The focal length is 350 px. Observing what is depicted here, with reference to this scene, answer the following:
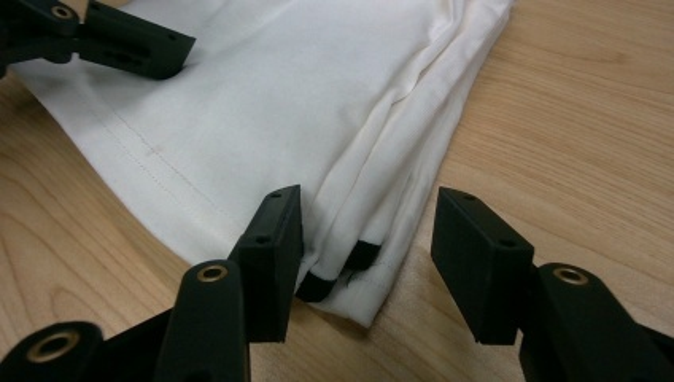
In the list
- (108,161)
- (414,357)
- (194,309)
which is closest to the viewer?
(194,309)

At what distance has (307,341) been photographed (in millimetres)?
104

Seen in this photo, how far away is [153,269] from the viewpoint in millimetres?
120

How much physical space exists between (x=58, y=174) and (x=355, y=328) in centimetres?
14.1

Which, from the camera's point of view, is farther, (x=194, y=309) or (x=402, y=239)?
(x=402, y=239)

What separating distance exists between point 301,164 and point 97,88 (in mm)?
109

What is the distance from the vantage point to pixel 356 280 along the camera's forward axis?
0.091 metres

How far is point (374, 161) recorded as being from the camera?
0.320ft

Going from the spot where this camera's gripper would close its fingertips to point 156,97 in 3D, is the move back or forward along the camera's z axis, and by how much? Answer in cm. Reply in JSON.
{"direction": "forward", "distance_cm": 2.2}

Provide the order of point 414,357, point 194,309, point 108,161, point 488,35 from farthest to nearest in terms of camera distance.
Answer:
1. point 488,35
2. point 108,161
3. point 414,357
4. point 194,309

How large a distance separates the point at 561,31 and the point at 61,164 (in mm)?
244

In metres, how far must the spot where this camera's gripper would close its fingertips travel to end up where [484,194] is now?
0.048

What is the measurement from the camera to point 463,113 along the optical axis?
0.483ft

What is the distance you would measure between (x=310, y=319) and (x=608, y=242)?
0.100 m

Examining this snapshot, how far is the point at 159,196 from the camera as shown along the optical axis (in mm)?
105

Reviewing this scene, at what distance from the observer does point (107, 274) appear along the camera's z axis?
0.396 feet

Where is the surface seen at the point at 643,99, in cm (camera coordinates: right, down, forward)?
(12.9, -3.9, 14.3)

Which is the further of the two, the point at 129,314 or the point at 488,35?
the point at 488,35

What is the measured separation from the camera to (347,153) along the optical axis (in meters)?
0.099

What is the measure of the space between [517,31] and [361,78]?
112 millimetres

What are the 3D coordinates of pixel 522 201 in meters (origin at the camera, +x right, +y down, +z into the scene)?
(0.067, 0.003, 0.123)

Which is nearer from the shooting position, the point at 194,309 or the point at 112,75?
the point at 194,309

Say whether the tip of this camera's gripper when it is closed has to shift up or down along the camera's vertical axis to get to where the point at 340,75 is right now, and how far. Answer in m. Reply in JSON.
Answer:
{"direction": "up", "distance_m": 0.047}

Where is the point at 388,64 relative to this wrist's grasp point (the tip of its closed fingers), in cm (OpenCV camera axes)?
(0.9, -5.2, 0.6)

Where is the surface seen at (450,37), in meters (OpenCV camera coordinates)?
(0.046, -0.061, 0.136)

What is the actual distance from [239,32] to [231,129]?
7.1 cm

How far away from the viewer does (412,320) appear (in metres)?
0.104
